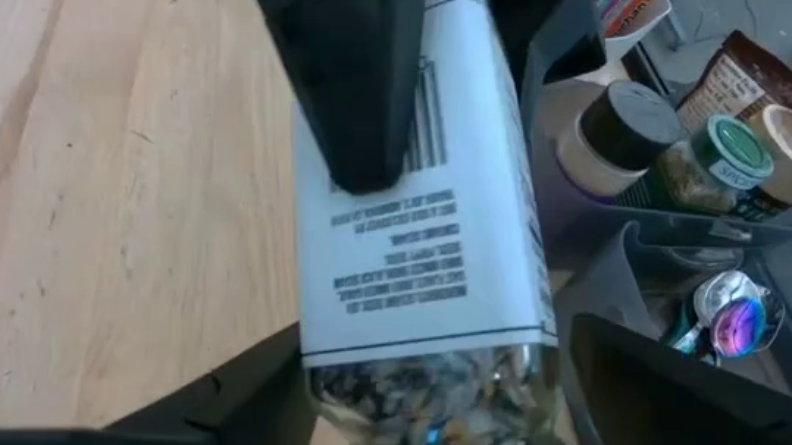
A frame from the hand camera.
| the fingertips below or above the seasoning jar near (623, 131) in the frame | below |
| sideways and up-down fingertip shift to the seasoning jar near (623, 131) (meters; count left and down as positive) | [-0.096, -0.030] |
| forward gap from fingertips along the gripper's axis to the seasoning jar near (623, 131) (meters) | 0.139 |
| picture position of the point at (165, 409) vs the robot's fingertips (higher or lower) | lower |
